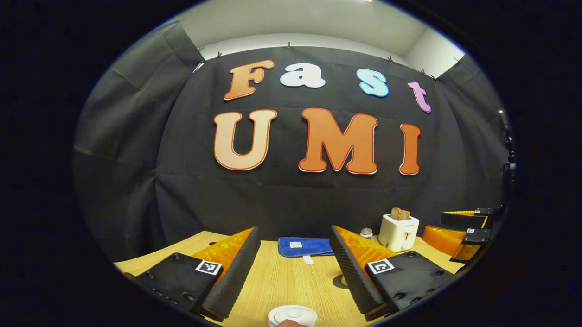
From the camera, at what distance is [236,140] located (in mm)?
657

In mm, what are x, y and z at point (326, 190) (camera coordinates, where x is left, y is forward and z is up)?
(-156, 627, -132)

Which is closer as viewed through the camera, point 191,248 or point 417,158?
point 191,248

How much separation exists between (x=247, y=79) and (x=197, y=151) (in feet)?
1.671

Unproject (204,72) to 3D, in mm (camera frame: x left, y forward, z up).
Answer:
(568, 666, 683)

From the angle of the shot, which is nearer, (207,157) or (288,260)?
(288,260)

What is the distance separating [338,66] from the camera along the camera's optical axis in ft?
2.291

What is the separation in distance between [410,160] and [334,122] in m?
0.464

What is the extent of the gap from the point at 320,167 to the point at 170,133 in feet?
2.625

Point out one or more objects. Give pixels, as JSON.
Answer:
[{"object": "white round teacup lid", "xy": [292, 316]}]

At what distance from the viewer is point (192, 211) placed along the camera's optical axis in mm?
609

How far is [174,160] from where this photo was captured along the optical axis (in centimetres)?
58.8

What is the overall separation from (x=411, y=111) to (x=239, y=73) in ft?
3.400

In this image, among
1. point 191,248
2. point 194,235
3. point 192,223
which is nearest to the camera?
point 191,248

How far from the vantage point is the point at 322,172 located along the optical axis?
24.93 inches

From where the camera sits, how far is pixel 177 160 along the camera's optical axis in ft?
1.955

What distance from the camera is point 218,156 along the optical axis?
2.109ft

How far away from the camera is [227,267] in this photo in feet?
0.213
